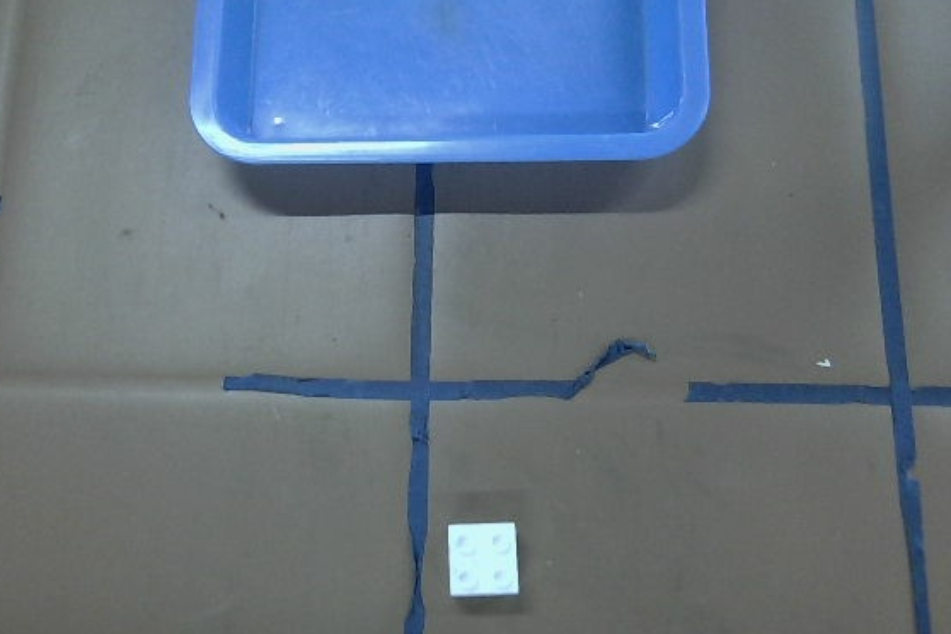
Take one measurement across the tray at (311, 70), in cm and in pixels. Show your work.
Actual span ≈ 26.2 cm
Edges: (193, 72), (708, 72)
Apparent span = 708 − 193 = 515 px
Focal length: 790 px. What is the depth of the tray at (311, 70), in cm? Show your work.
Depth = focal length × actual span ÷ apparent span = 790 × 26.2 ÷ 515 = 40.2 cm
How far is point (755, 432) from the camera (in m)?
0.393
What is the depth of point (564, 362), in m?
0.404
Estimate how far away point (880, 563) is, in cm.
37.9
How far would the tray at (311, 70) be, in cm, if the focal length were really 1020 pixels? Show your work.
Depth = focal length × actual span ÷ apparent span = 1020 × 26.2 ÷ 515 = 51.9 cm
